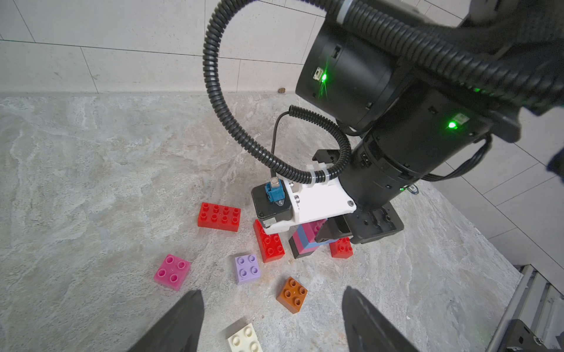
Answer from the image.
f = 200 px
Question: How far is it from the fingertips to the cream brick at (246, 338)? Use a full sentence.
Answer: The distance from the fingertips to the cream brick at (246, 338) is 180mm.

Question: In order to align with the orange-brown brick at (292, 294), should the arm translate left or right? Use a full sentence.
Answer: Compared with the jaws, the orange-brown brick at (292, 294) is off to the right.

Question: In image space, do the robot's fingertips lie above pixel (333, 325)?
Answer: Yes.

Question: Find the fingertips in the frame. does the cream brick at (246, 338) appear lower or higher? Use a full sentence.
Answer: In the frame, the cream brick at (246, 338) appears lower than the fingertips.

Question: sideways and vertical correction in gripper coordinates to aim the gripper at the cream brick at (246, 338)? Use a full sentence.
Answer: The alignment correction needed for the cream brick at (246, 338) in the tool frame is 32mm left and 165mm down.

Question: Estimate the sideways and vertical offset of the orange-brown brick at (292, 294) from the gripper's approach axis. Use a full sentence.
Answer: The in-plane displacement from the gripper axis to the orange-brown brick at (292, 294) amounts to 25mm right and 160mm down.

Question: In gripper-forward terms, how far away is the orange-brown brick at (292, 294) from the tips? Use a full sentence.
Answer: The fingertips would come level with the orange-brown brick at (292, 294) after a forward move of 115mm.

